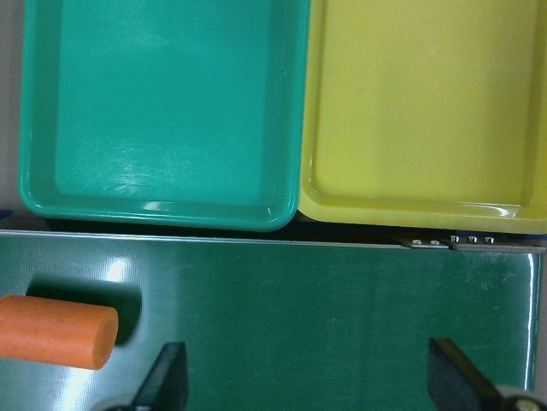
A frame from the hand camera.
Q: Would the orange cylinder remain out ahead of the end effector after it moves 220 millimetres forward?
A: No.
Q: What's the sideways correction so the jaws line up with the orange cylinder? A rough figure will do. Write numbers in words.
A: One hundred eighty-one millimetres left.
